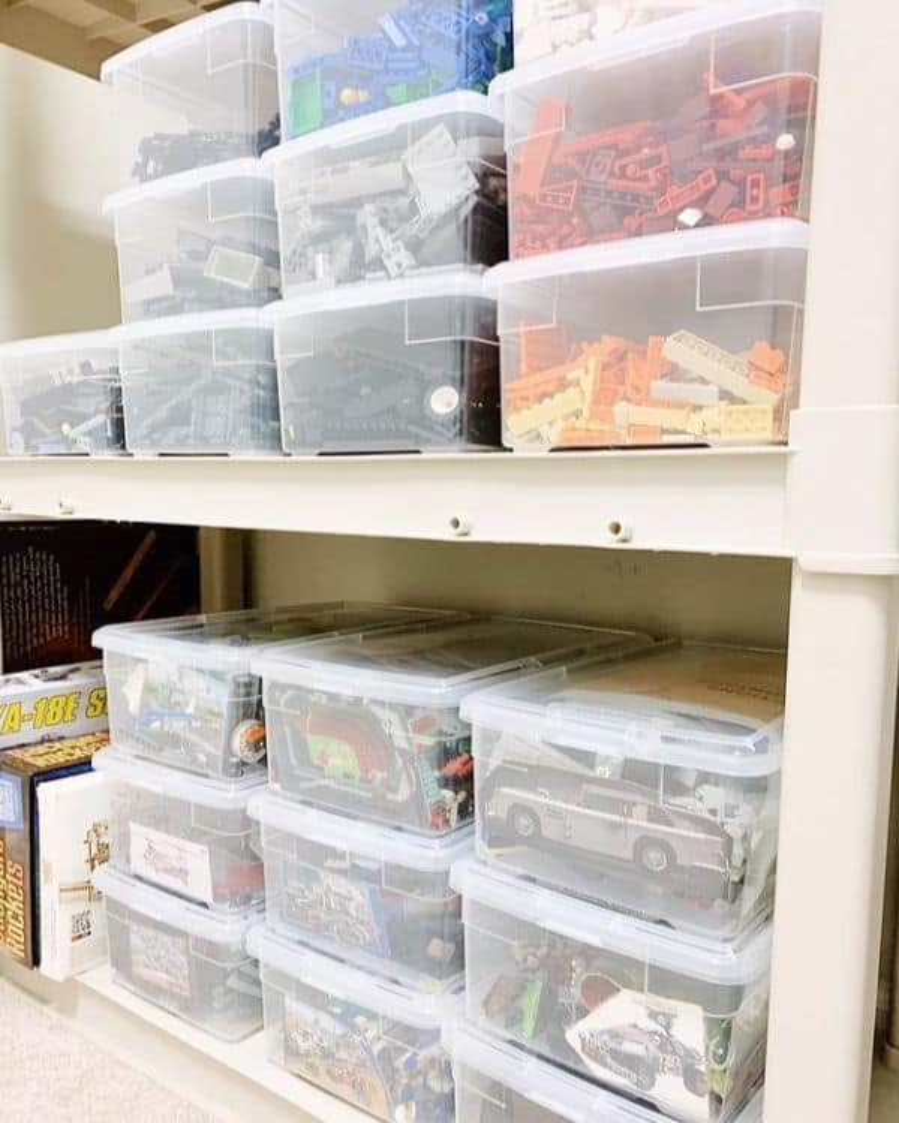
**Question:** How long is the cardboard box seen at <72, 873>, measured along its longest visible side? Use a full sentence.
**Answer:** The physical length of the cardboard box seen at <72, 873> comes to roughly 0.25 m.

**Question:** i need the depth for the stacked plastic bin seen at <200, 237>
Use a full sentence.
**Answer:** The stacked plastic bin seen at <200, 237> is at a depth of 1.53 m.

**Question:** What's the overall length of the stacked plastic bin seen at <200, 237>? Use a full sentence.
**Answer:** Measured along its longest side, the stacked plastic bin seen at <200, 237> is about 0.49 m.

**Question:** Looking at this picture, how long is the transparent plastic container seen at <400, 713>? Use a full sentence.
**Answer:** The physical length of the transparent plastic container seen at <400, 713> comes to roughly 0.42 m.

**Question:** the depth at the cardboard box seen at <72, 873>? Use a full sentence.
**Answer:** As far as I can tell, the cardboard box seen at <72, 873> is 1.71 m from the camera.

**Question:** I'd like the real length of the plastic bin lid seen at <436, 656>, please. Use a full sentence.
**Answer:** The physical length of the plastic bin lid seen at <436, 656> comes to roughly 0.45 m.

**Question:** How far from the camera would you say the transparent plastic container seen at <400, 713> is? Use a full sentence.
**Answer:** The range from the camera to the transparent plastic container seen at <400, 713> is 1.42 m.

